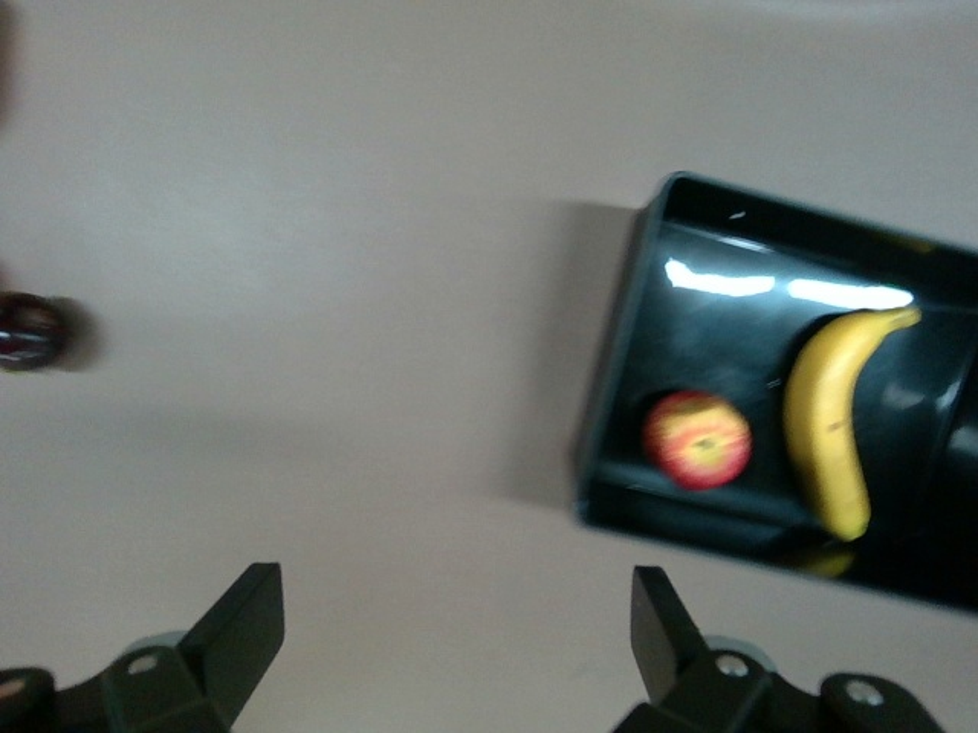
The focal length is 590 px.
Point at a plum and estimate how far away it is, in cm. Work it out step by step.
Location: (28, 329)
Opposite edges: (35, 295), (35, 368)
Span in pixels = 368 − 295 = 73 px
True span ≈ 5.5 cm
Depth = focal length × true span / span in pixels = 590 × 5.5 / 73 = 44.5 cm
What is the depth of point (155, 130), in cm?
45.4
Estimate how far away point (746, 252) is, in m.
0.473
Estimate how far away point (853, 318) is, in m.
0.457
